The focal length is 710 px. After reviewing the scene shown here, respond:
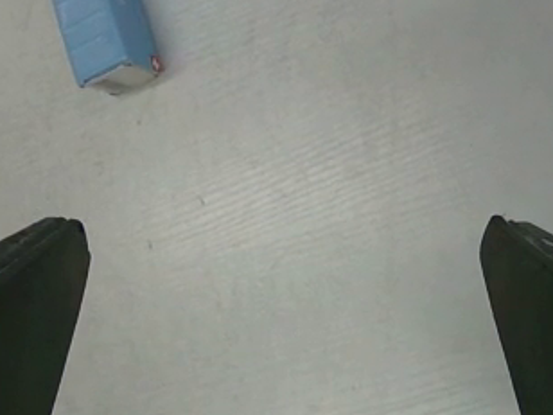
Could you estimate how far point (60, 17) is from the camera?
368 mm

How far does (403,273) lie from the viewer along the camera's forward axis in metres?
0.351

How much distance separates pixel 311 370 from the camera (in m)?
0.364

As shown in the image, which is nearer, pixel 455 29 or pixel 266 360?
pixel 455 29

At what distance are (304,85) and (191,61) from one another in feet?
0.219

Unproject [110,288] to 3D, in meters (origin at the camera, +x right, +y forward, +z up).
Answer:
(-0.092, 0.398, -0.044)

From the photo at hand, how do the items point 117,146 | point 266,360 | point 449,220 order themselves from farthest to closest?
point 117,146 → point 266,360 → point 449,220

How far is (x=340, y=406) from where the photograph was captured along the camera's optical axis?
359mm

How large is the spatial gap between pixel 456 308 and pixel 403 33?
13.8cm

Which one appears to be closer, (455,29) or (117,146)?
(455,29)

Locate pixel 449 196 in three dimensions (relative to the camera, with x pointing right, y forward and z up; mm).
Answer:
(84, 345, 6)

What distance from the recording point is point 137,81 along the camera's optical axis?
15.27 inches

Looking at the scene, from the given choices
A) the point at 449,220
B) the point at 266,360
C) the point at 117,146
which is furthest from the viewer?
the point at 117,146

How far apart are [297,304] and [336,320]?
2.2 centimetres

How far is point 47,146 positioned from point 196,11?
0.118 m

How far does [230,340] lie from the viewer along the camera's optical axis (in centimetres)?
37.7

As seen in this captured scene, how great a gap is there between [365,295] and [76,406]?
174mm

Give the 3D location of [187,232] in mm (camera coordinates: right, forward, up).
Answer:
(-48, 385, -13)

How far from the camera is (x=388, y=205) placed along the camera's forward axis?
13.91 inches

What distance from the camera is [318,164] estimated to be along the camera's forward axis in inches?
14.33

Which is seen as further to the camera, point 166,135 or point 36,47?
point 36,47

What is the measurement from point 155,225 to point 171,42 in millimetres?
102

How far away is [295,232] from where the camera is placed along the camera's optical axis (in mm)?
367
